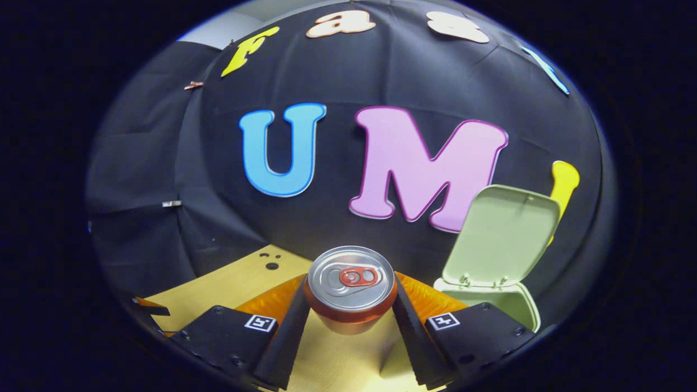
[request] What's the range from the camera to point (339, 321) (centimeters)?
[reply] approximately 8.2 centimeters
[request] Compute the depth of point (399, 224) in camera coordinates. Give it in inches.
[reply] approximately 17.3 inches
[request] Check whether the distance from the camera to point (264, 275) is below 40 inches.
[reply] yep
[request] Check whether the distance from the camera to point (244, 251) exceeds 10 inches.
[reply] yep
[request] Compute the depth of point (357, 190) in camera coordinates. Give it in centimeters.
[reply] approximately 44.5 centimeters
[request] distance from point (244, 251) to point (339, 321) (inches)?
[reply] approximately 33.9 inches
